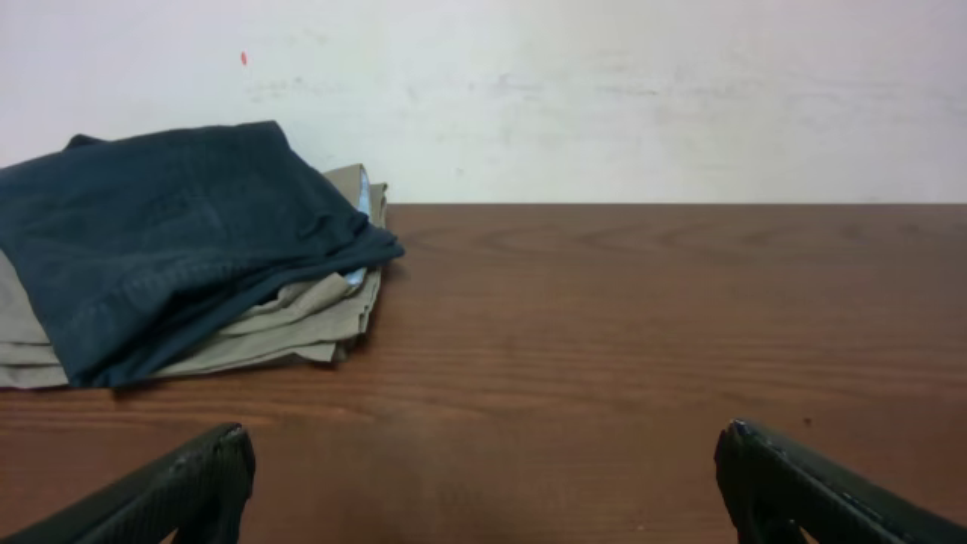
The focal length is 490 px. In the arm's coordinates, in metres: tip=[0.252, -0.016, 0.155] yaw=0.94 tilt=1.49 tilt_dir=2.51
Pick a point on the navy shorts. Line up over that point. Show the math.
Navy shorts: at (168, 227)
Where the gripper would land: below the image
Error right in the image ≈ -0.257 m
Error up in the image ≈ 0.298 m
Image right, in the arm's axes = (cos(yaw), sin(yaw)) = (cos(0.94), sin(0.94)) = (0.590, 0.808)
Image up, in the arm's axes = (-sin(yaw), cos(yaw)) = (-0.808, 0.590)
Move = error right × image right + error up × image up = -0.257 × (0.590, 0.808) + 0.298 × (-0.808, 0.590) = (-0.392, -0.032) m
Goal = tip + move = (0.252, -0.016) + (-0.392, -0.032) = (-0.140, -0.048) m
Distance to move = √((-0.392)² + (-0.032)²) = 0.393 m
Lined up already (within 0.02 m)? 0.393 ≥ 0.02, so no
